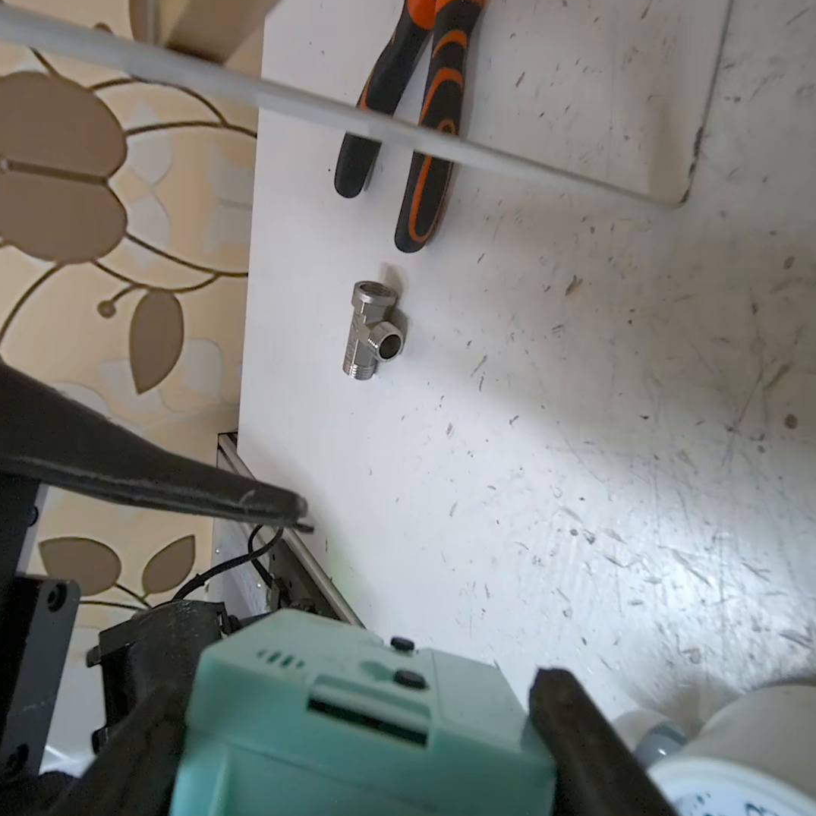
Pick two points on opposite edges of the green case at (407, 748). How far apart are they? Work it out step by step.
Real size ≈ 5.1 cm
Edges: (184, 748), (546, 748)
Size in pixels = 546 − 184 = 362 px
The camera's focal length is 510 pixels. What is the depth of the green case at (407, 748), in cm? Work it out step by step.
Distance from the camera = focal length × real size ÷ size in pixels = 510 × 5.1 ÷ 362 = 7.2 cm
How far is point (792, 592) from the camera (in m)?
0.143
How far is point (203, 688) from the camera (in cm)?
7.6
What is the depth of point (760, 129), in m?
0.145
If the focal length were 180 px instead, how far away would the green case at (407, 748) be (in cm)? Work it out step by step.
Distance from the camera = focal length × real size ÷ size in pixels = 180 × 5.1 ÷ 362 = 2.5 cm
